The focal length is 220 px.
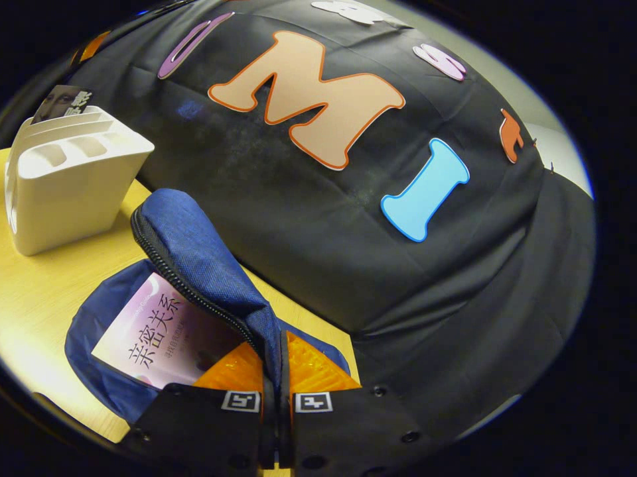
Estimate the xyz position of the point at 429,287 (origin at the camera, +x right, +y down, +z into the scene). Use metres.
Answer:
(0.339, 0.158, 0.560)

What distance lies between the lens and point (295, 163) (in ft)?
1.437

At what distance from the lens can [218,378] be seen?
6.8 cm

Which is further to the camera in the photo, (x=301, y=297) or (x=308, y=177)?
(x=301, y=297)

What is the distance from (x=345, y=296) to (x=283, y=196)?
0.335m

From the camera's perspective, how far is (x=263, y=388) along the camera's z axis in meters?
0.068

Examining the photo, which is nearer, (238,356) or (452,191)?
(238,356)

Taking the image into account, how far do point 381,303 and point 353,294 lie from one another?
0.098 m

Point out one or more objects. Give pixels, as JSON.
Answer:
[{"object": "pink-and-white book", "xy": [159, 334]}]

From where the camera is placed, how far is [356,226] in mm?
493

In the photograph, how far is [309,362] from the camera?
0.092 meters

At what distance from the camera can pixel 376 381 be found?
0.676 meters

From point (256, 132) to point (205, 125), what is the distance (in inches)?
5.36

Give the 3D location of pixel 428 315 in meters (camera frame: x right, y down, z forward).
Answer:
(0.375, 0.275, 0.595)

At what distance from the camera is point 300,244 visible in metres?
0.502

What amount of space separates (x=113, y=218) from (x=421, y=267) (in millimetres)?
726

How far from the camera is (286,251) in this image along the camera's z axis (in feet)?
1.666

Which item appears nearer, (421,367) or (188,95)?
(188,95)
